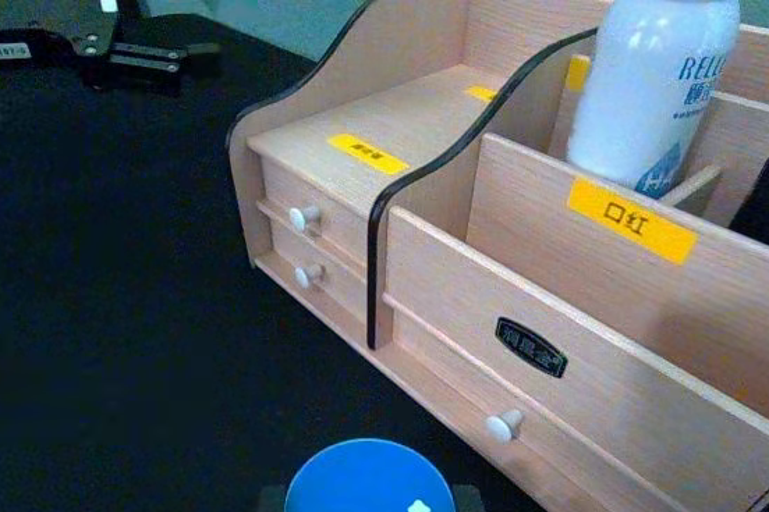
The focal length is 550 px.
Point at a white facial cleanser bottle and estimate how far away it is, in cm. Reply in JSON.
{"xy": [663, 49], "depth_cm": 18.1}
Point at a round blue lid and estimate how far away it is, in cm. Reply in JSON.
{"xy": [369, 507], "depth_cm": 15.2}
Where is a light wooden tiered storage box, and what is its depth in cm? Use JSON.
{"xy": [417, 208], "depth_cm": 24.2}
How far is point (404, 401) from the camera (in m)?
0.273
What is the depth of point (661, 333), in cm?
21.9
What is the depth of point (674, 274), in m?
0.202
